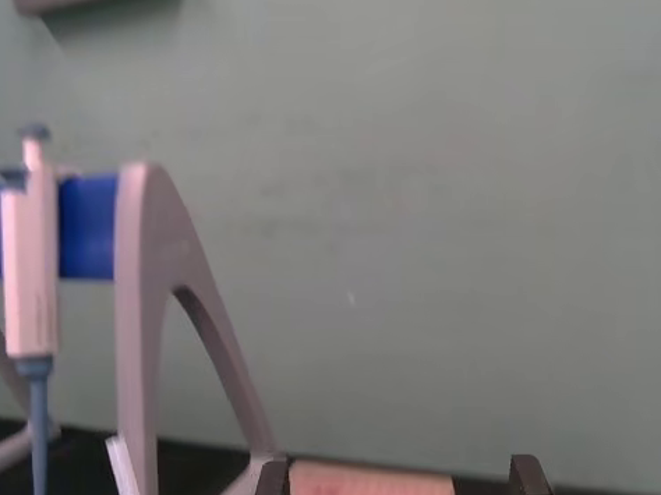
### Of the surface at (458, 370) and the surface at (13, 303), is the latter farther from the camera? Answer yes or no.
no

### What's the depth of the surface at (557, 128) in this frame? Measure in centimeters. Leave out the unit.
58.7

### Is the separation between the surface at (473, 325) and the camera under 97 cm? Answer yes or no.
yes

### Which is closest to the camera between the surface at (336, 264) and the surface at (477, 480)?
surface at (477, 480)

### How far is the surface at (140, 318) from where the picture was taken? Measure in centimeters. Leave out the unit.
33.0

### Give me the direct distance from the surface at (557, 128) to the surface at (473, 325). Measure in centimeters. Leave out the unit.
25.1

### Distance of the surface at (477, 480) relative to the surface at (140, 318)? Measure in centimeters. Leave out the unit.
27.8

